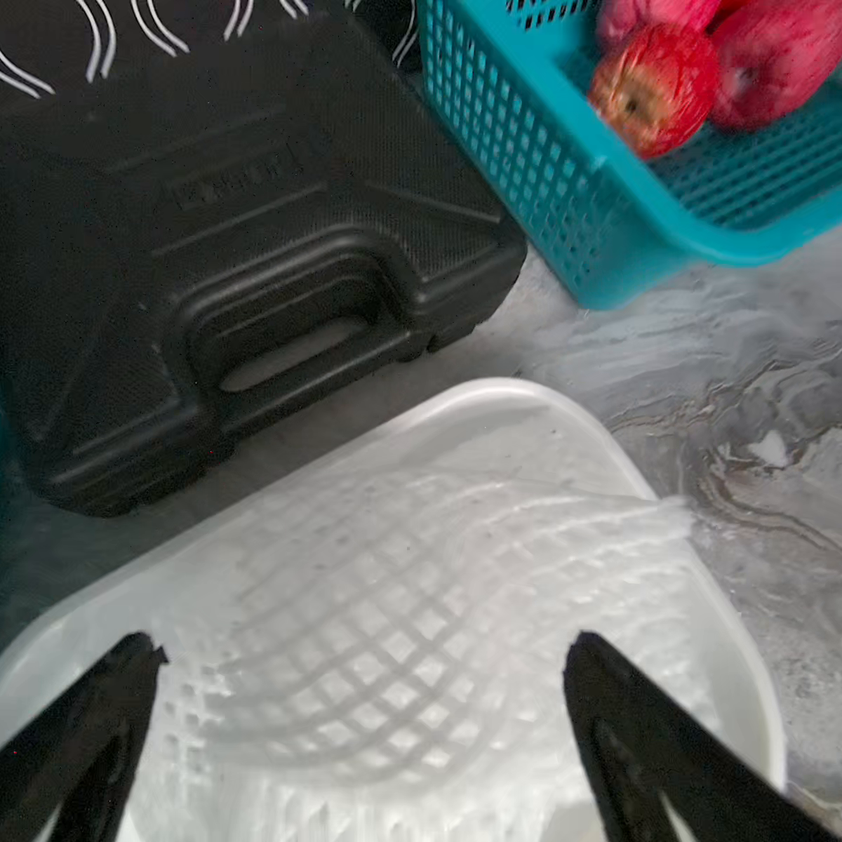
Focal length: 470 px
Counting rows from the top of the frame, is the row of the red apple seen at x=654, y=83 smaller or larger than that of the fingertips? The row number is smaller for the red apple seen at x=654, y=83.
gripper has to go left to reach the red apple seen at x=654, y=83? no
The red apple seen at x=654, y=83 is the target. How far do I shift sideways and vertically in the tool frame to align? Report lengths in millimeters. The gripper should go 166 millimeters to the right and 118 millimeters up.
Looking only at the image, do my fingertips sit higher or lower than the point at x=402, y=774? The fingertips are higher in the image.
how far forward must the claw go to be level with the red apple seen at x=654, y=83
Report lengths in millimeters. Roughly 256 millimeters ahead of the tips.
